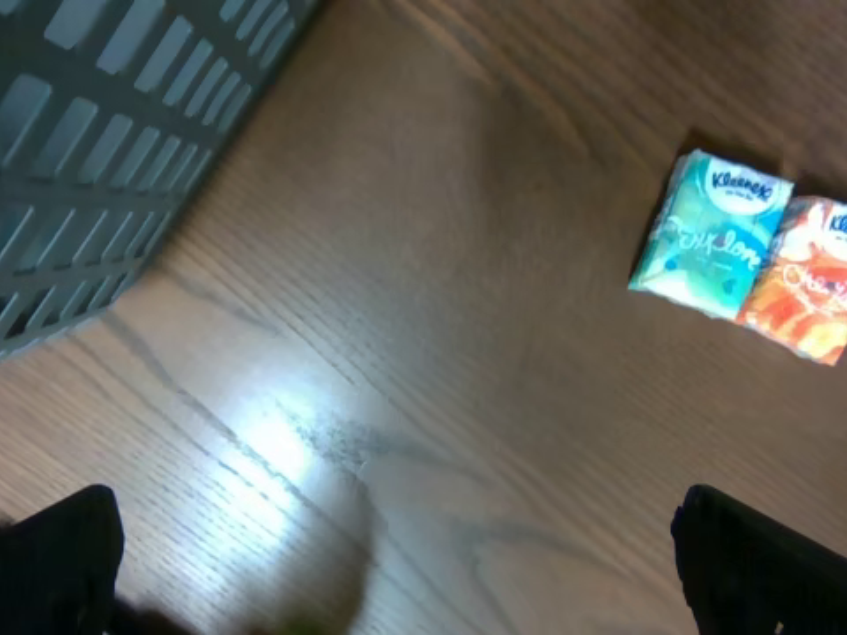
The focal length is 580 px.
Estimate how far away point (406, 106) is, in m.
0.314
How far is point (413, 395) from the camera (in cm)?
33.1
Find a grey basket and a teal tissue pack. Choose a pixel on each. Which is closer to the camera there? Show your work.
Grey basket: pixel (32, 117), depth ~ 15.2 cm
Teal tissue pack: pixel (703, 258), depth ~ 28.4 cm
Compare the depths: 15.2 < 28.4
Closer: grey basket
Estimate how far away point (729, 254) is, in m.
0.281
